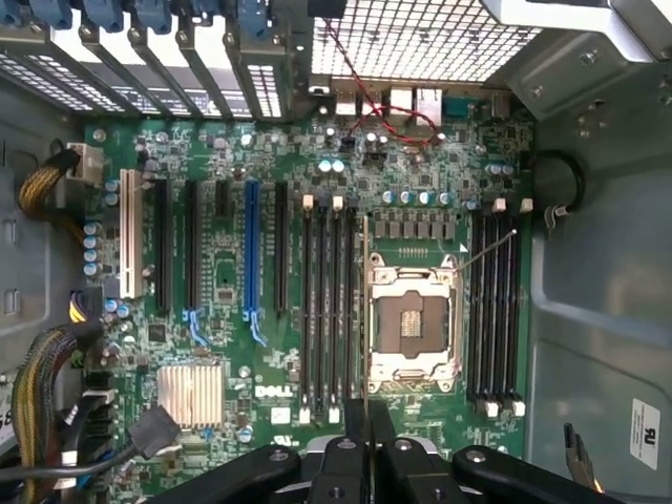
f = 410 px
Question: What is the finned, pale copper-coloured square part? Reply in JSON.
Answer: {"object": "heatsink"}

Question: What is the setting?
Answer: Inside an open computer case

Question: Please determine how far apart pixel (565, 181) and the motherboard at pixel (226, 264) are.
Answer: 24.1 cm.

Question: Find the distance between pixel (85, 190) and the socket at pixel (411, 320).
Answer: 25.0 cm.

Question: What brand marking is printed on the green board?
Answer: The board has "DELL" printed on it in white.

